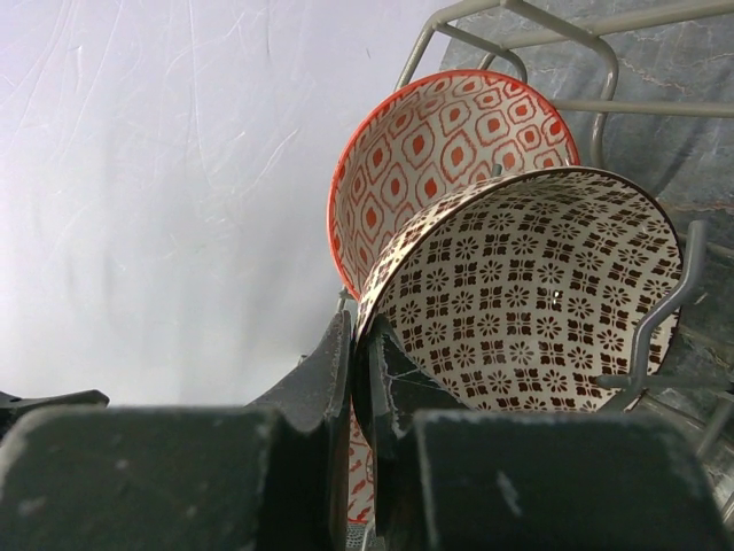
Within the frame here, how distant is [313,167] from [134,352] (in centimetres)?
36.9

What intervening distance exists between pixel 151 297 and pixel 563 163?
1.739ft

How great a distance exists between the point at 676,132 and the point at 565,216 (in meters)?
0.07

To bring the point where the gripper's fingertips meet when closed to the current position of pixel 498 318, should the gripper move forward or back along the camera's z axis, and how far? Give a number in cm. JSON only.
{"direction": "forward", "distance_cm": 3.1}

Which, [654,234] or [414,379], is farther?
[654,234]

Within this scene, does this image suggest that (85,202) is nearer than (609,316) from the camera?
No

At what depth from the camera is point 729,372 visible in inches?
5.97

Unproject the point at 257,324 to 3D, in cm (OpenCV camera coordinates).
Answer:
(-15.7, 6.8, 64.3)

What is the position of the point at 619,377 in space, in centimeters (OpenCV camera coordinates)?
(9.4, 3.7, 16.5)

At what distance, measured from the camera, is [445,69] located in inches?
15.28

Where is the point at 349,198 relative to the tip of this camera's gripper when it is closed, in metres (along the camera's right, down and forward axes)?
(-0.006, -0.051, 0.046)

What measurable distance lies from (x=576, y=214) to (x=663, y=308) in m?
0.04

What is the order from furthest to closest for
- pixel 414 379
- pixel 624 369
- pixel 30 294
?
pixel 30 294
pixel 624 369
pixel 414 379

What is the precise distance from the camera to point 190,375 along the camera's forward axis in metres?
0.68

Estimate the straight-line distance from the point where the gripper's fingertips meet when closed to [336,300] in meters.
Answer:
0.50

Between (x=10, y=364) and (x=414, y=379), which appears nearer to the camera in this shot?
(x=414, y=379)

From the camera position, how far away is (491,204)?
0.511 ft

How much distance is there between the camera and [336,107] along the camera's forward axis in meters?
0.48

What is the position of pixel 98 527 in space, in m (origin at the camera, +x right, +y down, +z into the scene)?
(-0.018, 0.017, 0.029)

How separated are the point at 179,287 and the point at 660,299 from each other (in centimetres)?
54.4

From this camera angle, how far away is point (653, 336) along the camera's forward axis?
0.16m

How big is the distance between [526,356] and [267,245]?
1.434 ft

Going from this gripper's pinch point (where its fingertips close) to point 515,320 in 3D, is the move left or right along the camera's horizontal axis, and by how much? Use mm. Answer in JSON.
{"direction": "right", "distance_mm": 62}

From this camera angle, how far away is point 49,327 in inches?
22.36

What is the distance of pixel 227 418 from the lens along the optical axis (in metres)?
0.03

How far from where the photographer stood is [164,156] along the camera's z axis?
0.47m

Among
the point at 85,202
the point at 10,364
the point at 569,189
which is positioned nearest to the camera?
the point at 569,189
